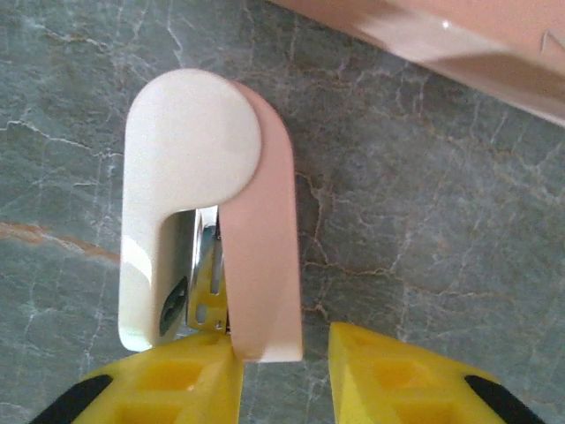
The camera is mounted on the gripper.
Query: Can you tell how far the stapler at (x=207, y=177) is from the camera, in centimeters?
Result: 6.5 cm
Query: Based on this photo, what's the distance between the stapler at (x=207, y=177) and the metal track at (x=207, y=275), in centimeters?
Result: 2.6 cm
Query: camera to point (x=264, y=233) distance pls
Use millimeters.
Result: 69 mm
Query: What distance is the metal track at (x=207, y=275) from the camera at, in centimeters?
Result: 7.9 cm
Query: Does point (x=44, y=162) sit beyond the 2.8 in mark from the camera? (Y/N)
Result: Y
